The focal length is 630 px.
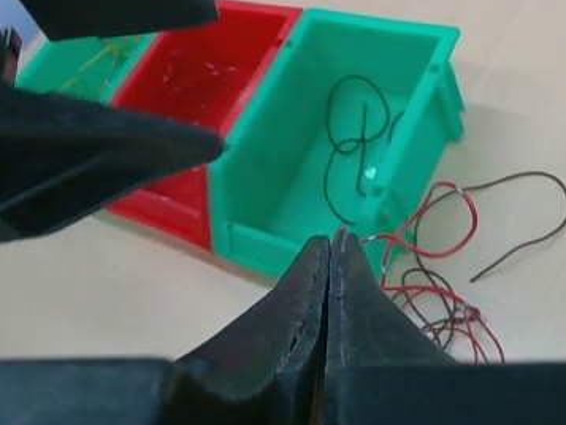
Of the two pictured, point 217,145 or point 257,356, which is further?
point 217,145

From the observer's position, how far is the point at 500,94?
1.426 ft

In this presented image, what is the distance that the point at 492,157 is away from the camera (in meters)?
0.41

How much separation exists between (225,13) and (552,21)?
25.3cm

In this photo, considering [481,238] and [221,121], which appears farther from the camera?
[221,121]

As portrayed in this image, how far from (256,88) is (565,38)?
230 millimetres

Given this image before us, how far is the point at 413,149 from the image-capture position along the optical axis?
1.228 feet

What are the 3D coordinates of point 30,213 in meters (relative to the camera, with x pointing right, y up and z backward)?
(-0.089, 0.000, -0.235)

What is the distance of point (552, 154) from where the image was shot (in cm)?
39.6

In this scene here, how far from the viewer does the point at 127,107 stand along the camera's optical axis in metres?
0.48

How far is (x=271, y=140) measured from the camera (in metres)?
0.43

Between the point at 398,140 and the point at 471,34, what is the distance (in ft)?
0.57

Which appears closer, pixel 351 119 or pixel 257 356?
pixel 257 356

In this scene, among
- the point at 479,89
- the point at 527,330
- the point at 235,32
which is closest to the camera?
the point at 527,330

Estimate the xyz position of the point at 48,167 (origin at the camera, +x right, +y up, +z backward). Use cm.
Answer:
(-8.1, 1.6, -22.8)

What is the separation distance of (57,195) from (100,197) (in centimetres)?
1.5

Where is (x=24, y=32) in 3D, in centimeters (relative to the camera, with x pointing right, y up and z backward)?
(-30.1, 21.2, -75.5)

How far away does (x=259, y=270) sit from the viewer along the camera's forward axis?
41.3 centimetres

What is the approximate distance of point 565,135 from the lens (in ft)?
1.31

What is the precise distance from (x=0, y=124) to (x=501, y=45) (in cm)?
37.5

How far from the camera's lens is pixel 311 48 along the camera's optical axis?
0.44 metres

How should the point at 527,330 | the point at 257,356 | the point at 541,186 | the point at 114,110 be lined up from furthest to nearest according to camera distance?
the point at 541,186 > the point at 527,330 > the point at 114,110 > the point at 257,356

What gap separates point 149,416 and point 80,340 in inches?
18.71
